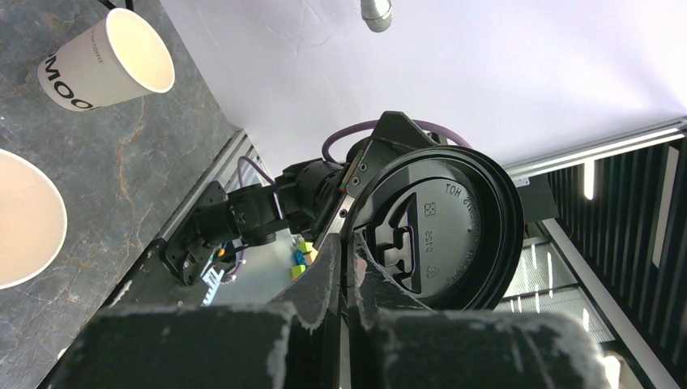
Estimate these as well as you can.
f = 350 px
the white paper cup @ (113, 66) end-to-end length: 13.0 cm
